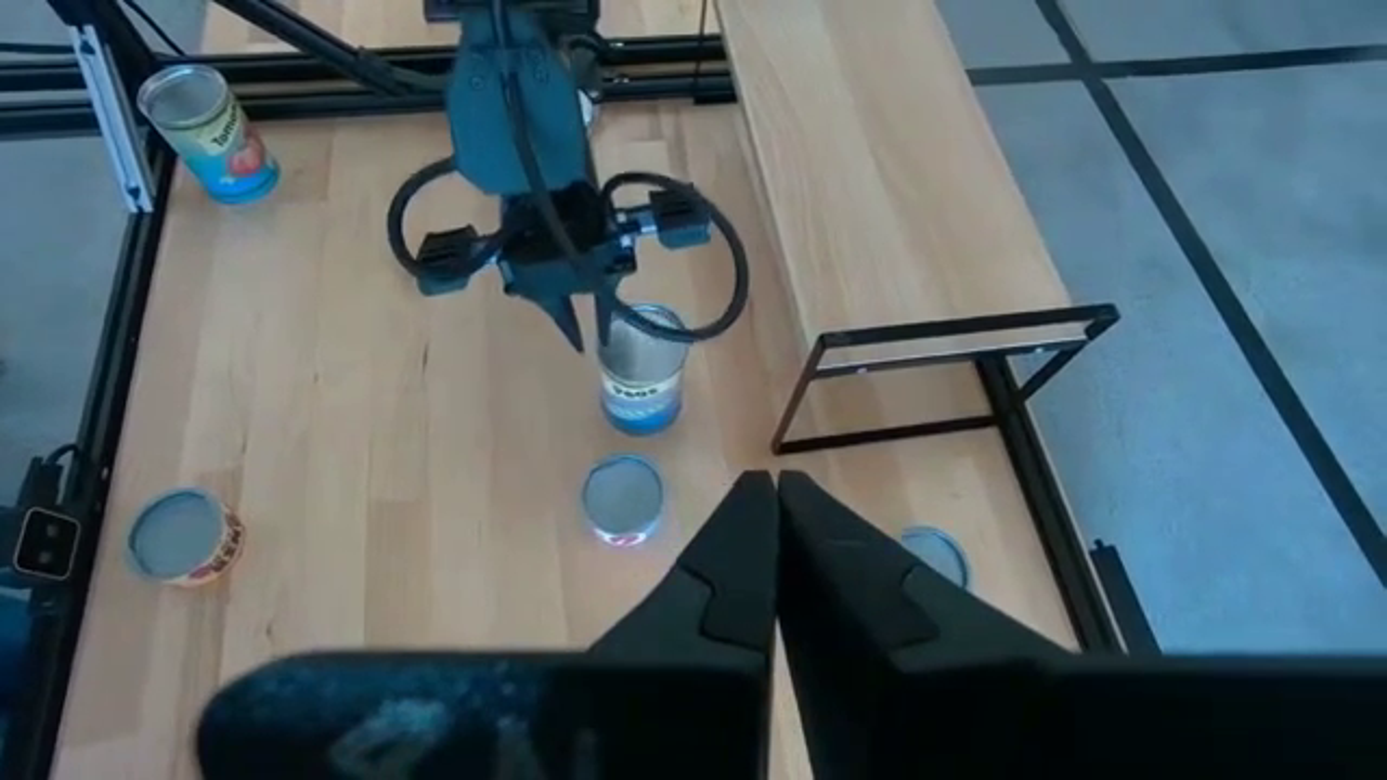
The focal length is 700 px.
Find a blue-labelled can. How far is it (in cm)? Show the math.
Pixel: (185, 98)
Opposite edges: (182, 157), (240, 109)
Apparent span = sqrt((240 - 182)^2 + (157 - 109)^2) = 75 px
True span: about 6.4 cm
Distance from the camera = focal length * true span / apparent span = 700 * 6.4 / 75 = 59.7 cm
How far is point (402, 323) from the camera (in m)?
0.610
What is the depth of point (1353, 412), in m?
1.630
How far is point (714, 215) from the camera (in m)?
0.450
